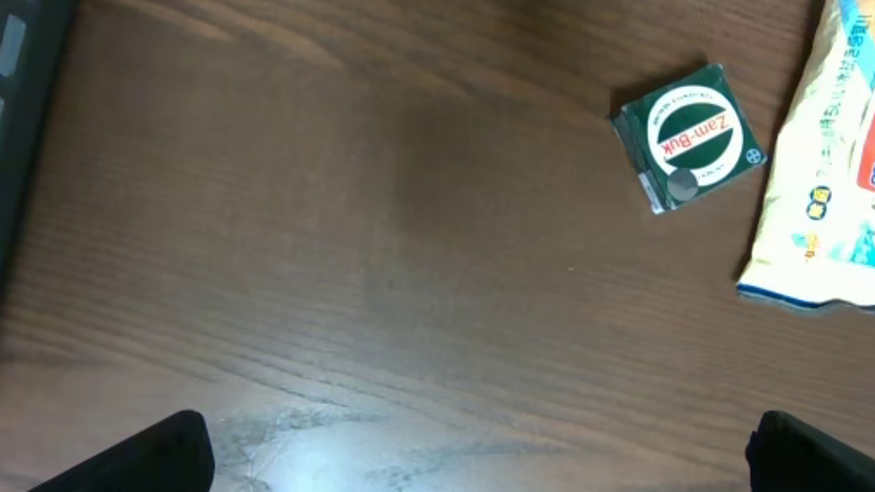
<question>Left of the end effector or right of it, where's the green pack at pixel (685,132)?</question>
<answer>That's right.</answer>
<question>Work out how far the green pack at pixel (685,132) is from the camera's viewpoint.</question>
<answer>Looks like 30.4 cm.</answer>
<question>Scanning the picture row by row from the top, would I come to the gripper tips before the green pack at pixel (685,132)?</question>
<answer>No.</answer>
